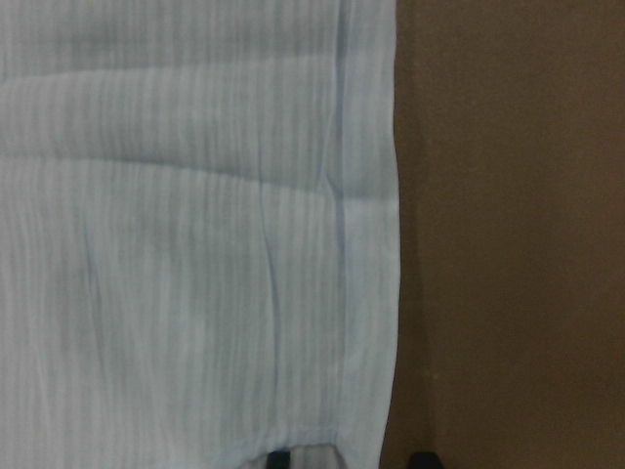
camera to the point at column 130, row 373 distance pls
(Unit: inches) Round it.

6

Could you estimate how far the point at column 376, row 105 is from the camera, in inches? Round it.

6

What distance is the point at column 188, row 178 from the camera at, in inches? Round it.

6

